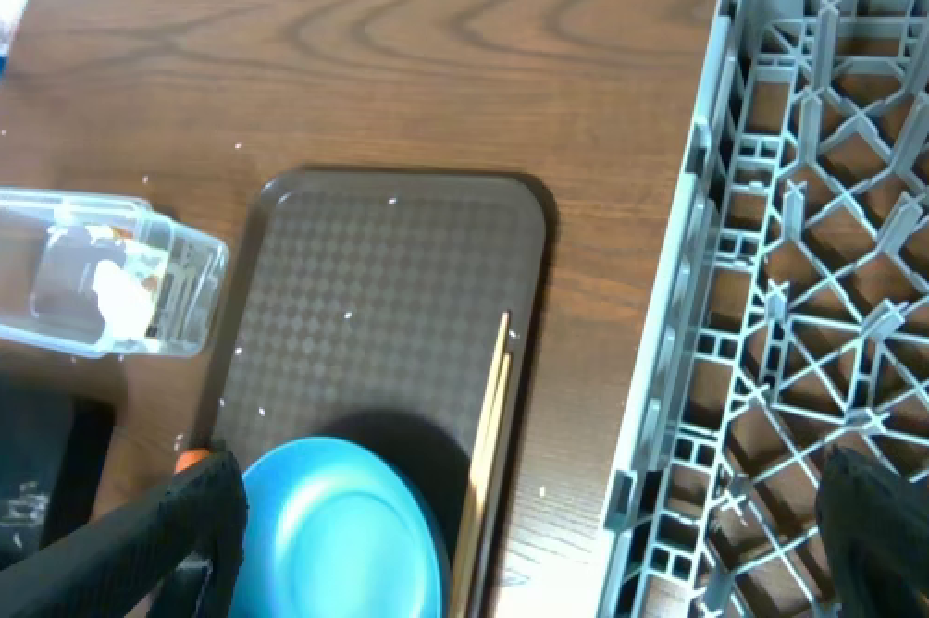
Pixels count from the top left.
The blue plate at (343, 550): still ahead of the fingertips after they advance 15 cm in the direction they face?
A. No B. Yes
B. Yes
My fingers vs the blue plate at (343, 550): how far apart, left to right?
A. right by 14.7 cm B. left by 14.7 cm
B. left by 14.7 cm
